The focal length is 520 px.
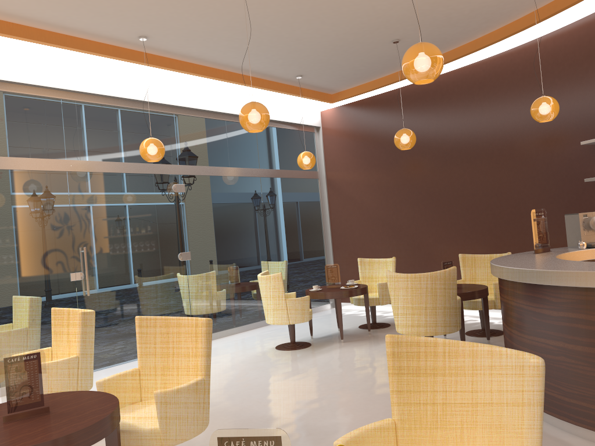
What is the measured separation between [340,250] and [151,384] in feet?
21.6

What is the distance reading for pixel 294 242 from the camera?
365 inches

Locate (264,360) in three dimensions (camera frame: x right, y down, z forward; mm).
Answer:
(-393, 1654, 6176)

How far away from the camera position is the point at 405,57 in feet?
12.1

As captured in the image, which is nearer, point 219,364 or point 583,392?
point 583,392

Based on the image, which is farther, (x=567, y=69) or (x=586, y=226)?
(x=567, y=69)

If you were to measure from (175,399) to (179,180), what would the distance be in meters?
5.02

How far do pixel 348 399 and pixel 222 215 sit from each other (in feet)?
14.0

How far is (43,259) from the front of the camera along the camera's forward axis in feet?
19.9

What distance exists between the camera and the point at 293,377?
5363mm

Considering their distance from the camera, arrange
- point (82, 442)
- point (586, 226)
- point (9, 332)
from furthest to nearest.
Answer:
point (9, 332) → point (586, 226) → point (82, 442)

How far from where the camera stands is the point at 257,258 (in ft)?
28.1

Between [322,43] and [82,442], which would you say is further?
[322,43]

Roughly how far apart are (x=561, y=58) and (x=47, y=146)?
650 cm

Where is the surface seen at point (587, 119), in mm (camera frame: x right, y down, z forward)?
(3562, -1266, 6323)

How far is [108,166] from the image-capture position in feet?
22.1

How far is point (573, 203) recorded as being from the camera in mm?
6582

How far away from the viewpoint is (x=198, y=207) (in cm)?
776

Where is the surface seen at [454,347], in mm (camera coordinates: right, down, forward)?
(640, 509, 2105)

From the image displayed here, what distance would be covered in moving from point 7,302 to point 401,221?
235 inches

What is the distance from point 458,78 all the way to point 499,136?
3.84 ft

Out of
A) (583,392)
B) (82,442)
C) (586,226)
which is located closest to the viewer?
(82,442)

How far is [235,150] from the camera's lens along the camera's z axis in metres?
8.40
